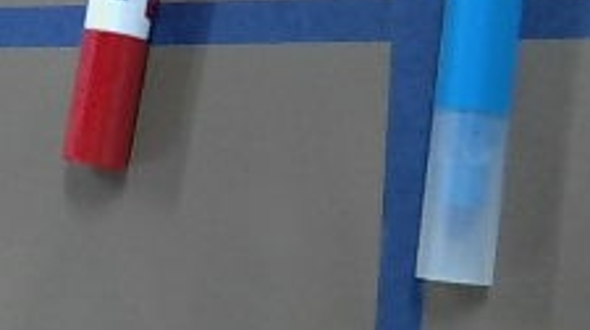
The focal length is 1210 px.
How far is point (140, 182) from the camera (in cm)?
28.6
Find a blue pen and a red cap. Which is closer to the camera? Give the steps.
Blue pen: at (475, 98), depth ≈ 24.1 cm
Red cap: at (108, 58), depth ≈ 27.6 cm
Compare the depths: 24.1 < 27.6
Closer: blue pen
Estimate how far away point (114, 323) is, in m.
0.289
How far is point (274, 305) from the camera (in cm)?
27.2
